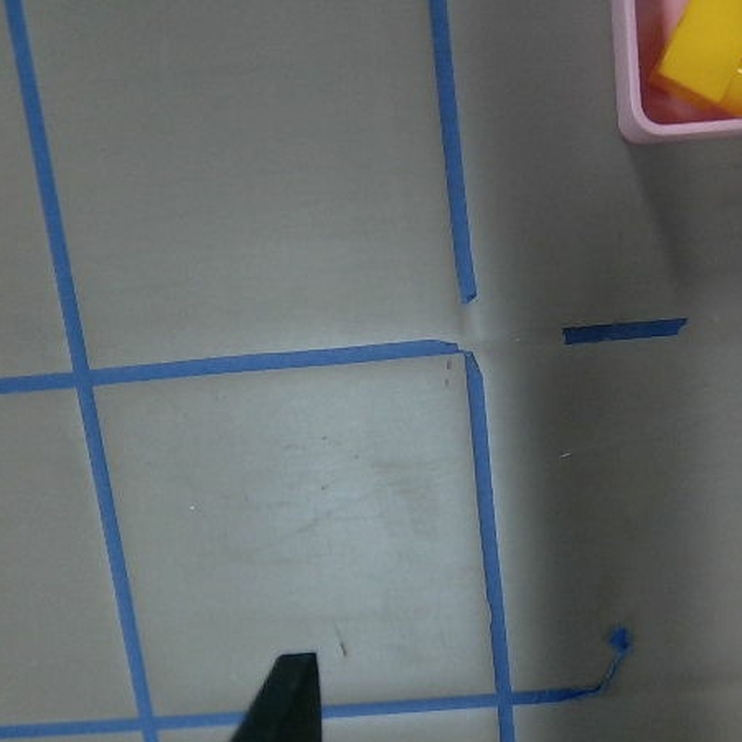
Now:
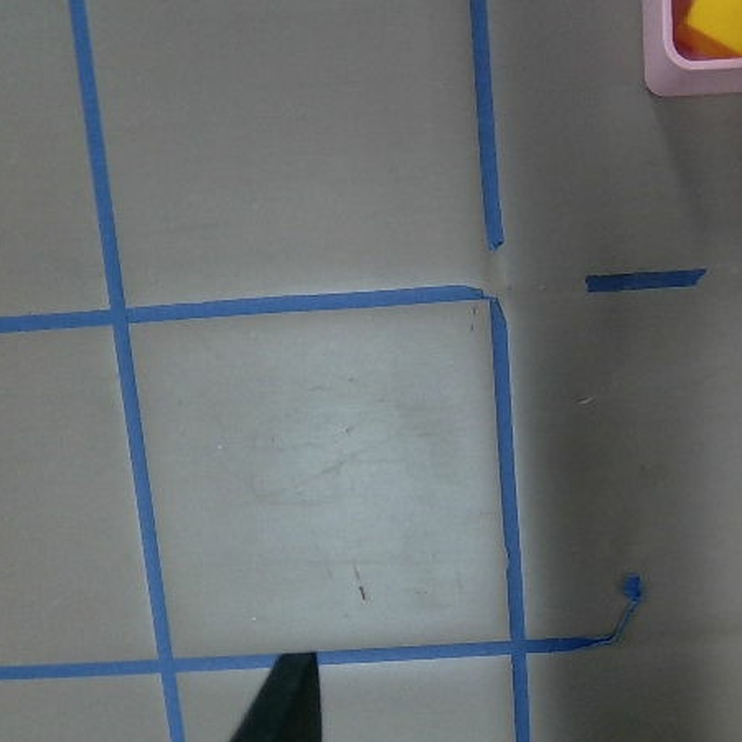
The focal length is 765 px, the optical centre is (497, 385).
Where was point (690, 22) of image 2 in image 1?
[662, 71]
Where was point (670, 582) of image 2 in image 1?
[656, 633]
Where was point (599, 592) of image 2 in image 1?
[584, 645]
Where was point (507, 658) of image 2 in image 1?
[493, 711]
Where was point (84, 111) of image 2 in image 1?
[37, 169]
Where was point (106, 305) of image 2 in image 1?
[68, 368]
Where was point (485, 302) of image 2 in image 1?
[460, 356]
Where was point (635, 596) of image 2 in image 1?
[622, 647]
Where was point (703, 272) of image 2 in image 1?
[684, 322]
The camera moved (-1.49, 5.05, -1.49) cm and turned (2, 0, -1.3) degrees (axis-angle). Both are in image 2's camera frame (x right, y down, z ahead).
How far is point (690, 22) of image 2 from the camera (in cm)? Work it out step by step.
Same point in image 1: (662, 71)
Lens distortion: small
Without the rotation = (662, 71) rotated by (-2, 0, 1.3) degrees = (666, 106)
Shift in y = 106 - 22 = 84 px
Pixels from centre = 106 - 385 = -279 px
Depth = (focal length * move down - pixels from centre * move ahead) / shift = (765 * 5.05 - (-279) * (-1.49)) / 84 = (3863.25 - 415.71) / 84 = 3447.54 / 84 = 41.0 cm
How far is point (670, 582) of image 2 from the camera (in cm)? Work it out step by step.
Same point in image 1: (656, 633)
Lens distortion: small
Without the rotation = (656, 633) rotated by (-2, 0, 1.3) degrees = (652, 666)
Shift in y = 666 - 582 = 84 px
Pixels from centre = 666 - 385 = 281 px
Depth = (focal length * move down - pixels from centre * move ahead) / shift = (765 * 5.05 - 281 * (-1.49)) / 84 = (3863.25 - (-418.69)) / 84 = 4281.94 / 84 = 51.0 cm
